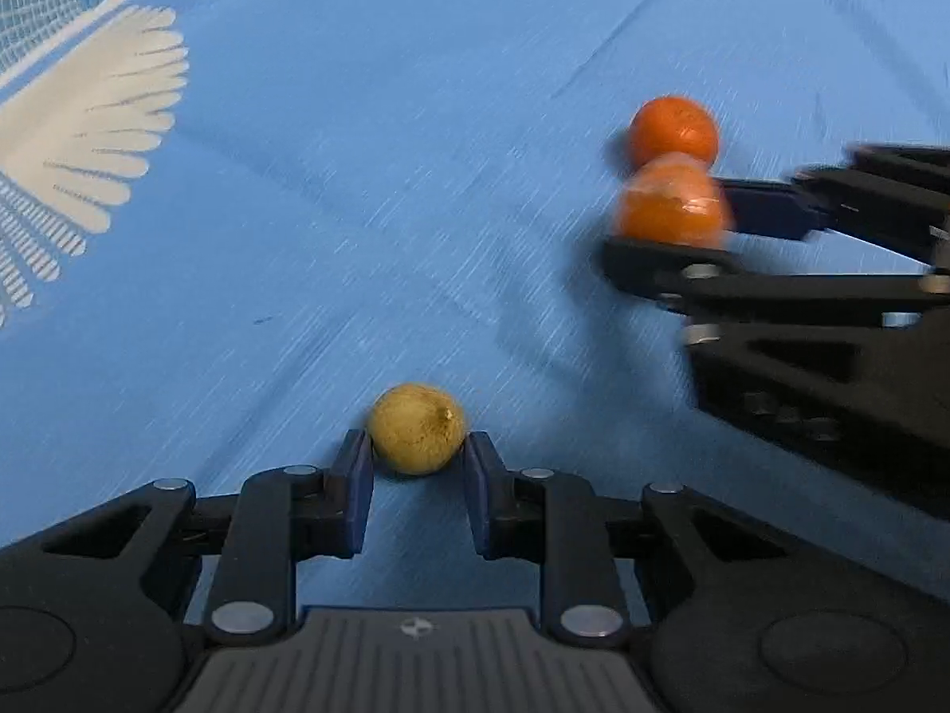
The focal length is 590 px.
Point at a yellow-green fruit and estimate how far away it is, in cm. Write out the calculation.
Location: (418, 422)
Edge pixels: (395, 469), (435, 388)
Apparent size = sqrt((435 - 395)**2 + (469 - 388)**2) = 90 px
Real size ~ 2.3 cm
Depth = focal length * real size / apparent size = 590 * 2.3 / 90 = 15.1 cm
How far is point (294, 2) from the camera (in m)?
0.282
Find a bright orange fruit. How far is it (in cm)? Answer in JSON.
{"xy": [670, 123], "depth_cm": 19.7}
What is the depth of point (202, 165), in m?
0.219
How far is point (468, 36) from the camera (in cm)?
25.8
